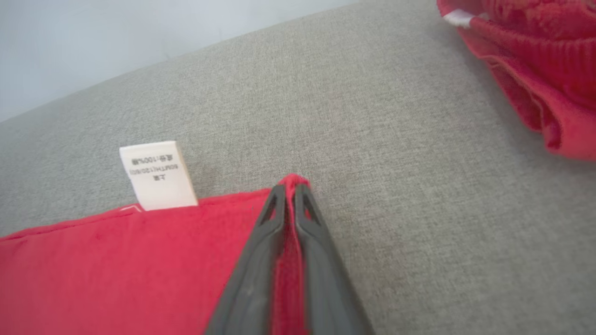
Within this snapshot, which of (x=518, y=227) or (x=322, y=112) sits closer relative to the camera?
(x=518, y=227)

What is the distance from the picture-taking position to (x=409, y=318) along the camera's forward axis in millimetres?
69

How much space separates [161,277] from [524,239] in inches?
5.16

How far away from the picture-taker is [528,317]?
0.065 metres

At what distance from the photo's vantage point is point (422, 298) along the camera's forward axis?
0.233 ft

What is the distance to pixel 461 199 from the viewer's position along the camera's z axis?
84 mm

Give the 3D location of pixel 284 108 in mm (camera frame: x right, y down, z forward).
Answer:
(-7, -30, 120)

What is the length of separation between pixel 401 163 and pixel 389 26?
97 millimetres

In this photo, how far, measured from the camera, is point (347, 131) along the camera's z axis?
104mm

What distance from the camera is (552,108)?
7.5 cm

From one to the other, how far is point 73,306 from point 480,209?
0.524ft

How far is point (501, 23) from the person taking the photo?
9.5cm

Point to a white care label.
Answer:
[157, 174]

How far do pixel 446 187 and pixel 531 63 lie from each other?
0.061 metres

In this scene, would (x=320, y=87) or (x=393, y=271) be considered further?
(x=320, y=87)

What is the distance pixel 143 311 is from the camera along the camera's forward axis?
79 millimetres

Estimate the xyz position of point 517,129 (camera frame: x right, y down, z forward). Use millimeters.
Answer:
(95, -16, 95)
